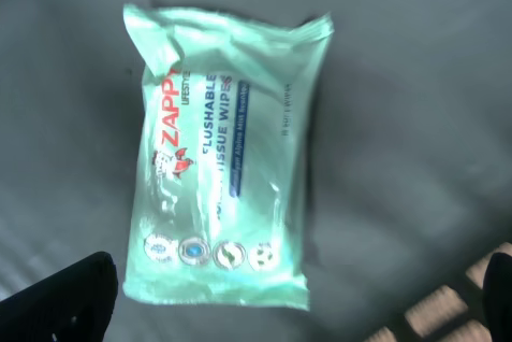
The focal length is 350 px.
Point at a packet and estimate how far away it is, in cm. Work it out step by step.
Pixel: (230, 74)
Edge pixels: (217, 303), (228, 15)
Size in the image = sqrt((228 - 217)^2 + (303 - 15)^2) = 288 px
Physical size ≈ 13.1 cm
Depth = focal length * physical size / size in the image = 350 * 13.1 / 288 = 15.9 cm
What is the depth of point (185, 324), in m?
0.181
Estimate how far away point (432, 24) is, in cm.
16.2
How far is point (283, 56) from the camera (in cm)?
15.6
